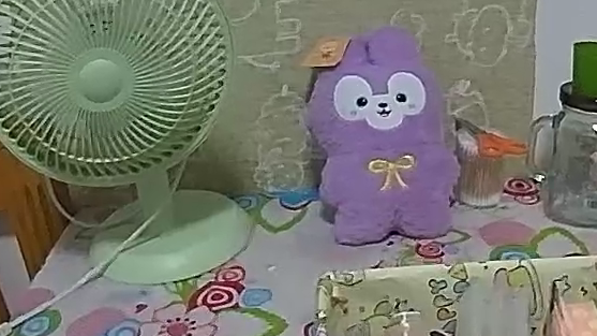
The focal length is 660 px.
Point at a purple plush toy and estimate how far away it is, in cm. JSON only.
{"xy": [379, 119], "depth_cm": 62.9}
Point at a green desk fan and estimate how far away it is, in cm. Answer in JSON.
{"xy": [100, 52], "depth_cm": 44.9}
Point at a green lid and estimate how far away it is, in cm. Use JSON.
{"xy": [594, 61], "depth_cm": 59.5}
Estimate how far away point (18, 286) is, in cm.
78.4
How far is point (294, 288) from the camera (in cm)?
58.9
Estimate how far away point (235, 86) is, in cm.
70.5
